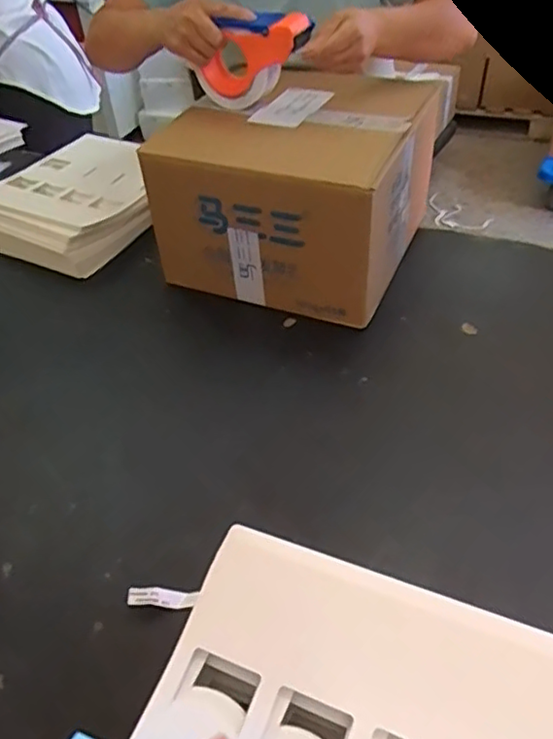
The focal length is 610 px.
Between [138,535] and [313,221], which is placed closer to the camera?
[138,535]

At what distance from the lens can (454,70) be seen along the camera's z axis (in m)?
2.353

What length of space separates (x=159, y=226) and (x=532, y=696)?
72.7 cm

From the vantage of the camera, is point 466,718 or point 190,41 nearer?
point 466,718

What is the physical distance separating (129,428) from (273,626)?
13.69 inches

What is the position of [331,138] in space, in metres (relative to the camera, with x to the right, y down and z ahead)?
(0.071, -0.295, 0.784)

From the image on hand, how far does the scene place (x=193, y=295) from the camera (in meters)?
0.907

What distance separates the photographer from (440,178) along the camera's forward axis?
255.2cm

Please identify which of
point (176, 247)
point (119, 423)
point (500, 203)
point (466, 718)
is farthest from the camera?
point (500, 203)

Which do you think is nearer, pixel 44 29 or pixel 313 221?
pixel 313 221

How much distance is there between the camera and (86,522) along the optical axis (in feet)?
2.061

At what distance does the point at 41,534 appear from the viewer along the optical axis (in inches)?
24.42

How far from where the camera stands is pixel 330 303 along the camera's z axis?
2.670 ft

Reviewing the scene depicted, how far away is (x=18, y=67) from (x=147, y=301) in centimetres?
78.3

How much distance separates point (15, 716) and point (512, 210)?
241.8 cm

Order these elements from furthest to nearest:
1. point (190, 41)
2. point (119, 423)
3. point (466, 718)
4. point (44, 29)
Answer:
point (44, 29), point (190, 41), point (119, 423), point (466, 718)

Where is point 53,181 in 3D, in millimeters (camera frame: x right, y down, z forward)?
(-392, -331, 1071)

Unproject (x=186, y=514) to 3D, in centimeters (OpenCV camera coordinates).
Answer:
(-9.2, 14.8, 61.6)

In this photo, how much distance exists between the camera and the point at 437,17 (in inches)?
32.96

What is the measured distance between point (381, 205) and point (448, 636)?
1.628 ft

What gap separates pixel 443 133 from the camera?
95.55 inches

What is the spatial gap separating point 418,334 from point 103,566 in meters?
0.480

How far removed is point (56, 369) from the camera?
0.782m
